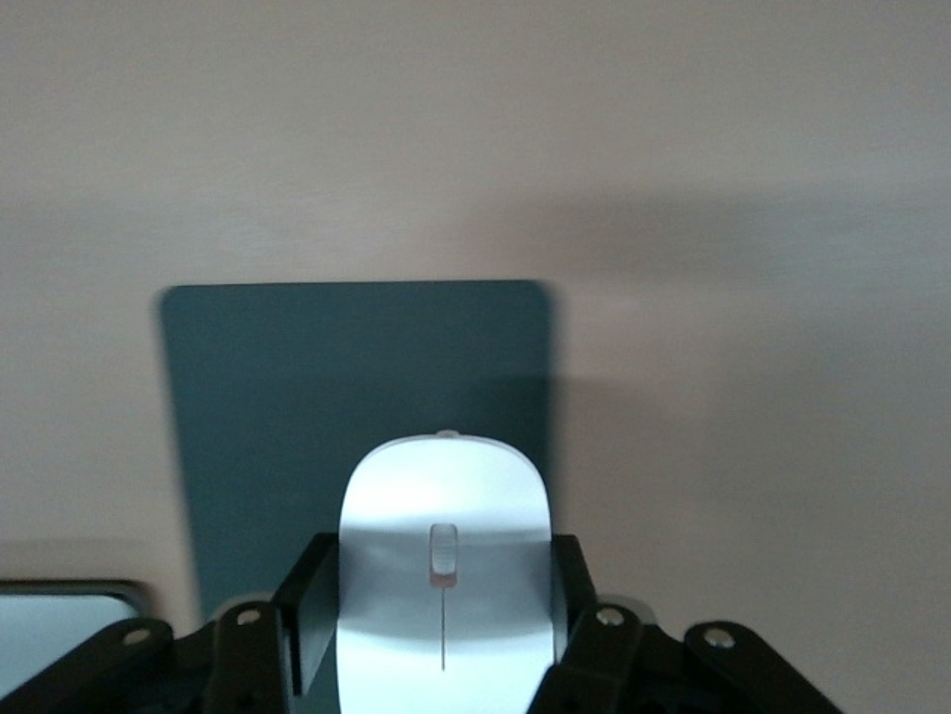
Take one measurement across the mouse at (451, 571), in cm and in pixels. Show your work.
True span ≈ 5.3 cm
Edges: (339, 571), (550, 571)
Apparent span = 550 - 339 = 211 px
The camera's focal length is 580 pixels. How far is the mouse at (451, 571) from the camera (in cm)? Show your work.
Depth = focal length * true span / apparent span = 580 * 5.3 / 211 = 14.6 cm
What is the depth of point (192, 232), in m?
0.223
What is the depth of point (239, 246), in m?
0.223
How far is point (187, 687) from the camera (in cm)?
10.3
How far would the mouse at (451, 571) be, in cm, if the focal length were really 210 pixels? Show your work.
Depth = focal length * true span / apparent span = 210 * 5.3 / 211 = 5.3 cm
